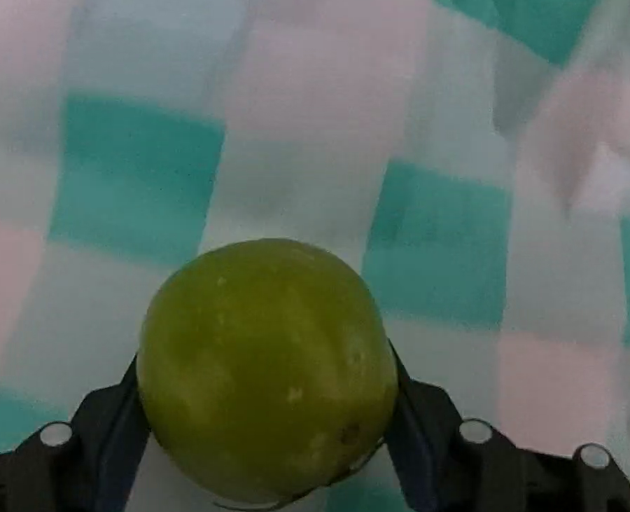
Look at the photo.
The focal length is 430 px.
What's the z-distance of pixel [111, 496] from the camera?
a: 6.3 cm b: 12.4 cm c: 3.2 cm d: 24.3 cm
a
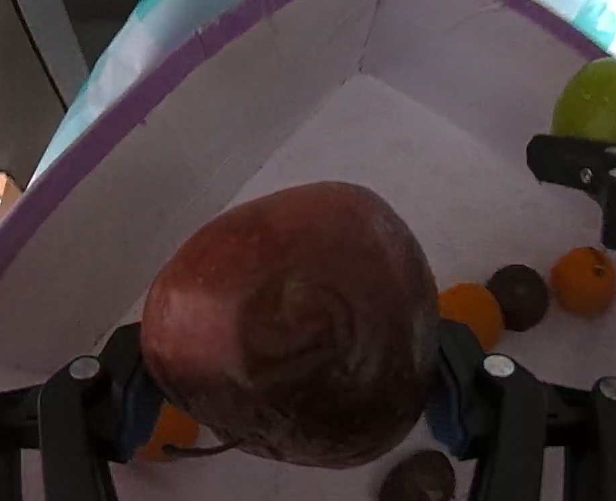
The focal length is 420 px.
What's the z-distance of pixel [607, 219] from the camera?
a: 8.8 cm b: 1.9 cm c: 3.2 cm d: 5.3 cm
a
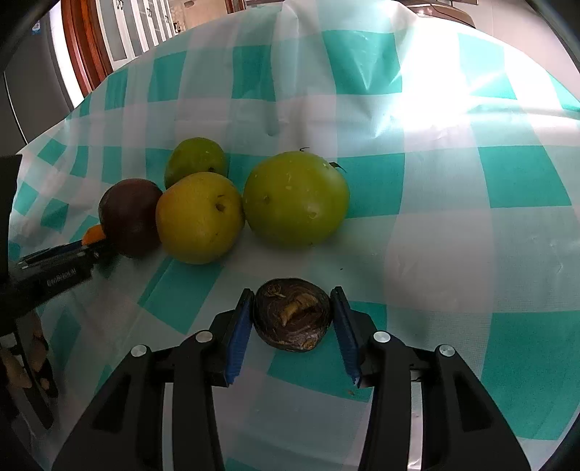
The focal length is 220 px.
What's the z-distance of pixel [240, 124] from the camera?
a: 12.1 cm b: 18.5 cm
b
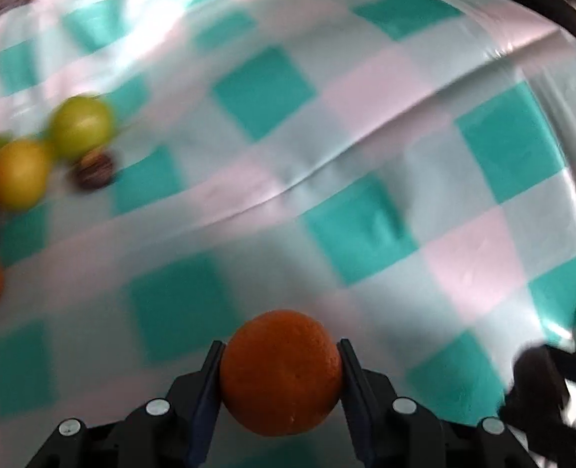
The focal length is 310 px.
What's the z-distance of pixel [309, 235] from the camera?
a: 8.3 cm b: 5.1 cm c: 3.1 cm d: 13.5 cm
d
